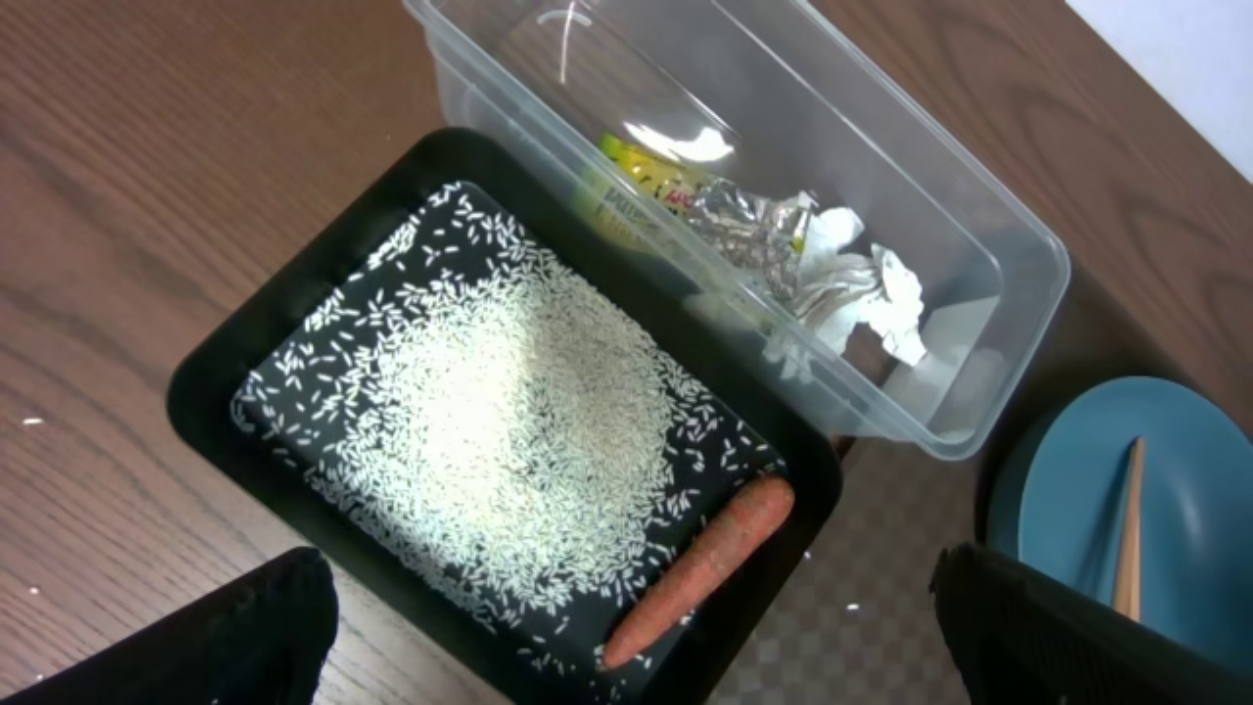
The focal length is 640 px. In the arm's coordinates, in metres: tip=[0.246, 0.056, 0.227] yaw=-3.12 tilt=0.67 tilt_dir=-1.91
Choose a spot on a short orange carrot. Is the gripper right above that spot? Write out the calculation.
Short orange carrot: pixel (701, 574)
Going straight down, the gripper lands at: (502, 495)
Error right in the image ~ 0.096 m
Error up in the image ~ -0.037 m
Image right, in the arm's axes = (cos(yaw), sin(yaw)) = (cos(-3.12), sin(-3.12)) = (-1.000, -0.022)
Image up, in the arm's axes = (-sin(yaw), cos(yaw)) = (0.022, -1.000)
Move = error right * image right + error up * image up = 0.096 * (-1.000, -0.022) + (-0.037) * (0.022, -1.000) = (-0.097, 0.035) m
Goal = tip + move = (0.246, 0.056) + (-0.097, 0.035) = (0.149, 0.091) m
Distance to move = sqrt((-0.097)**2 + 0.035**2) = 0.103 m
Lined up (within 0.02 m)? 0.103 >= 0.02, so no
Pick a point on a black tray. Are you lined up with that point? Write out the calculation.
Black tray: pixel (216, 373)
Going straight down, the gripper lands at: (502, 495)
Error right in the image ~ -0.129 m
Error up in the image ~ 0.055 m
Image right, in the arm's axes = (cos(yaw), sin(yaw)) = (cos(-3.12), sin(-3.12)) = (-1.000, -0.022)
Image up, in the arm's axes = (-sin(yaw), cos(yaw)) = (0.022, -1.000)
Move = error right * image right + error up * image up = -0.129 * (-1.000, -0.022) + 0.055 * (0.022, -1.000) = (0.130, -0.052) m
Goal = tip + move = (0.246, 0.056) + (0.130, -0.052) = (0.376, 0.004) m
Distance to move = sqrt(0.130**2 + (-0.052)**2) = 0.140 m
Lined up (within 0.02 m)? 0.140 >= 0.02, so no
